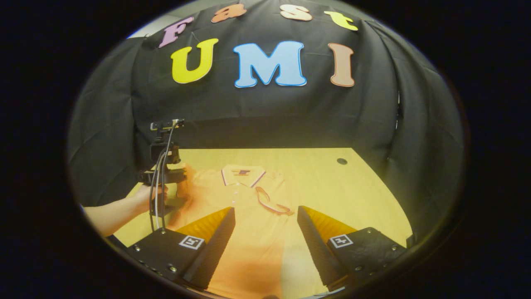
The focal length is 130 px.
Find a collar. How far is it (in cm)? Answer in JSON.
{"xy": [237, 173], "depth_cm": 49.3}
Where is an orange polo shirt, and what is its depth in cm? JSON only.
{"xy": [247, 188], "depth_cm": 43.3}
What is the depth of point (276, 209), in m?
0.33
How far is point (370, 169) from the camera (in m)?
0.48
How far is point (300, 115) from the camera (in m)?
0.63
